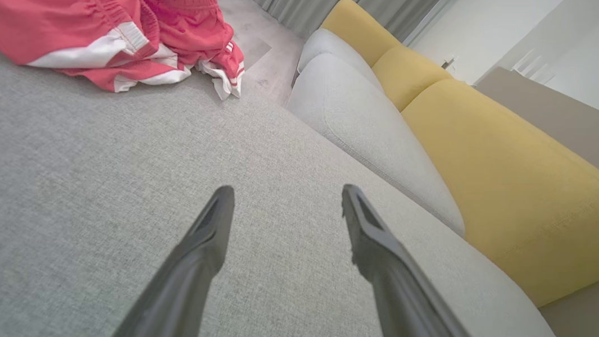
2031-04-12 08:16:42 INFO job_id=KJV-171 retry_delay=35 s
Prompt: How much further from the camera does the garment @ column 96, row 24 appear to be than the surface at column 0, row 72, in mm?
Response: 32

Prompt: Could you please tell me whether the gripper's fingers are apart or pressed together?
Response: Apart

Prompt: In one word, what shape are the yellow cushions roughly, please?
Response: Rectangular

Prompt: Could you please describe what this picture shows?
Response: A gripper with two dark fingers is over a grey sofa with yellow back cushions, and a red and white garment lies on the seat.

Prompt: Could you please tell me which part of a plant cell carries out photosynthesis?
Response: The chloroplast

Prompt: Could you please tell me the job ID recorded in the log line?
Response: The job ID is KJV-171.

